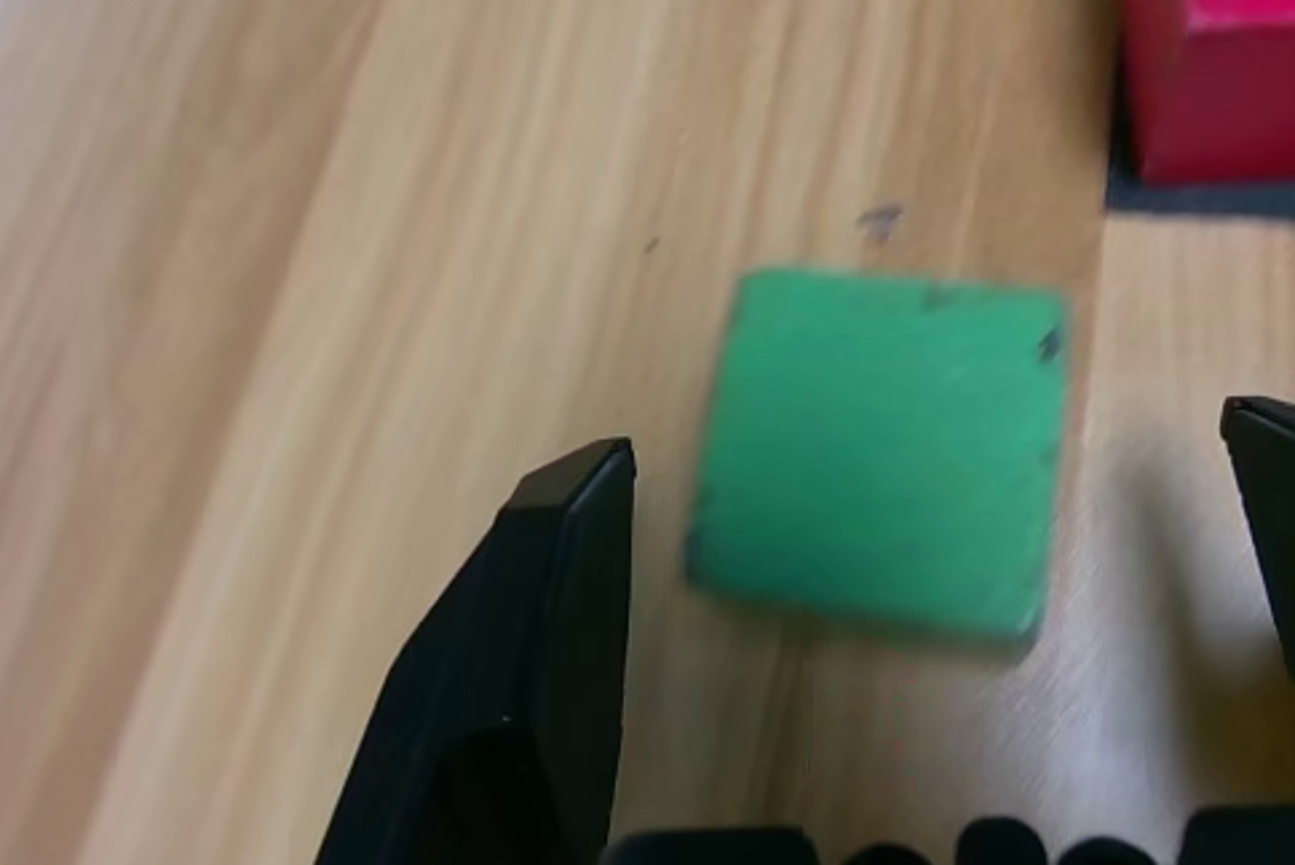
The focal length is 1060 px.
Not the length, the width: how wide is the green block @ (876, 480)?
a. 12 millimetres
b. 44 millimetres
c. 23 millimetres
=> b.
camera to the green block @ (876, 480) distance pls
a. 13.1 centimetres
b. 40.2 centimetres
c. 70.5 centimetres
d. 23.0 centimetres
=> a.
